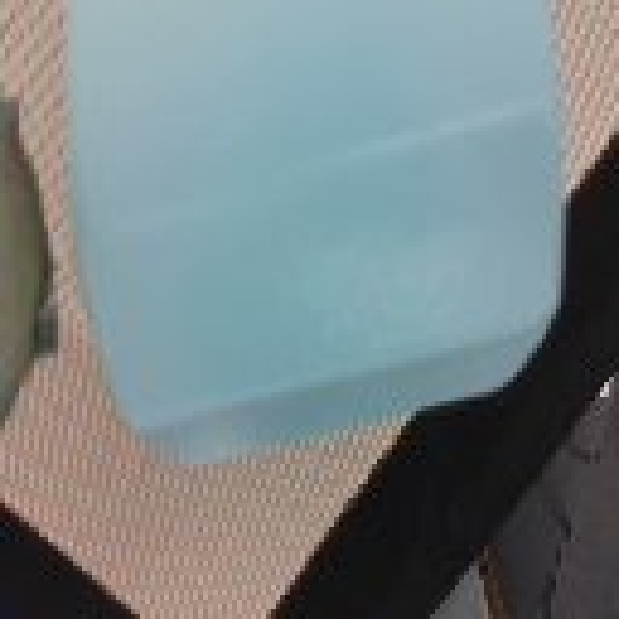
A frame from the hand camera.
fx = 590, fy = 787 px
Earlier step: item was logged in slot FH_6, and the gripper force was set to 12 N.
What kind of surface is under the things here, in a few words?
A beige woven-textured surface with black edges
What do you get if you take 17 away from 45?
Taking 17 away from 45 leaves 28.
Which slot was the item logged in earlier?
The item was logged in slot FH_6.
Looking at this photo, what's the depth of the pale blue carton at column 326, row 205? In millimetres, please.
51 mm
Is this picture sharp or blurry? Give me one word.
Blurry
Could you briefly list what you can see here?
Pale blue object, greenish object, woven mat, black strips
